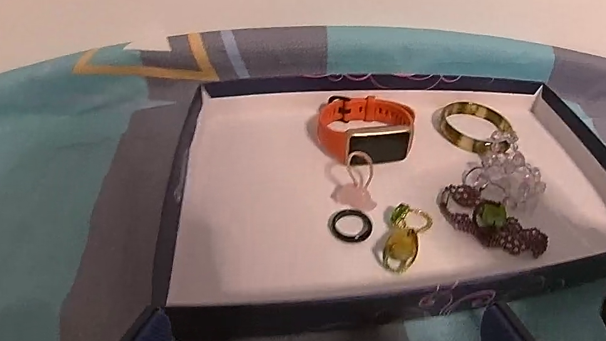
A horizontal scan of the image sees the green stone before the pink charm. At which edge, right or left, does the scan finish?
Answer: left
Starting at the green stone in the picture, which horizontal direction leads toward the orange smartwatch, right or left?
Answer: left
